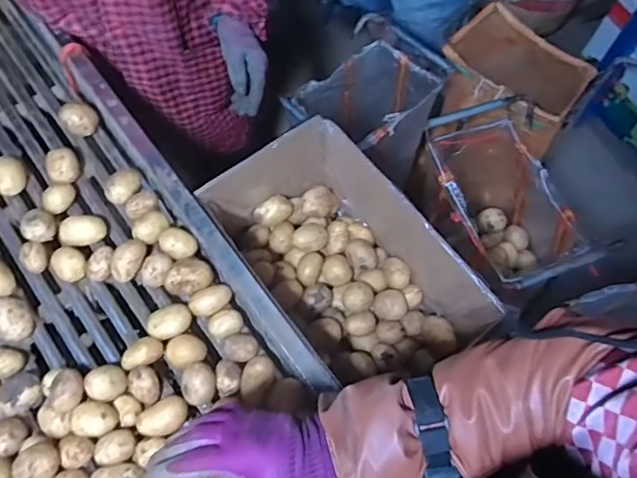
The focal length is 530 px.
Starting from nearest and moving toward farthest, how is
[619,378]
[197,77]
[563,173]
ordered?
[619,378]
[197,77]
[563,173]

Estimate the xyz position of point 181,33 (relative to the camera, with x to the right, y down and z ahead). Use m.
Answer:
(-0.225, -0.336, 0.872)

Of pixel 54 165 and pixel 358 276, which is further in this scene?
pixel 358 276

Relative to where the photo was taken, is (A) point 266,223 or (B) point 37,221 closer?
(B) point 37,221

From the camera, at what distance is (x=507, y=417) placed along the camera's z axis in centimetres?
39.8

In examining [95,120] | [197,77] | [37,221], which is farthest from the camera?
[197,77]

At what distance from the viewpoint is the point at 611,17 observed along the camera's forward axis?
1.543 m

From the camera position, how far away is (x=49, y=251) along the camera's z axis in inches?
28.66

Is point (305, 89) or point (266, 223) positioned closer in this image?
point (266, 223)

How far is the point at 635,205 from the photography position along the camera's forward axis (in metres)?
1.667

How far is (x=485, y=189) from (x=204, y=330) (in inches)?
29.80

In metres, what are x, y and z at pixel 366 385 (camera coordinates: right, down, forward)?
(0.042, 0.128, 0.464)

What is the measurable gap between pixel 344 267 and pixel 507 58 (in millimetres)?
734

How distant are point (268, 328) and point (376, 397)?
0.262 m

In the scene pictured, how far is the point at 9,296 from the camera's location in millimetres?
689

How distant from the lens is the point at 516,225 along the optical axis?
1200mm

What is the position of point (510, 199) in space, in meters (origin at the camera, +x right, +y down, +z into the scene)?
(0.423, -0.087, 1.173)

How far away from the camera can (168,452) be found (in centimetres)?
44.8

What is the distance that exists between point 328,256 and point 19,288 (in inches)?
17.96

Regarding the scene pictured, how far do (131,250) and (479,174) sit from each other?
2.583 ft

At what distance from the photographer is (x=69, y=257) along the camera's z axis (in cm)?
71.4

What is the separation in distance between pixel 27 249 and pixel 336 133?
46.0 cm

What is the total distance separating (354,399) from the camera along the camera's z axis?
0.458 m
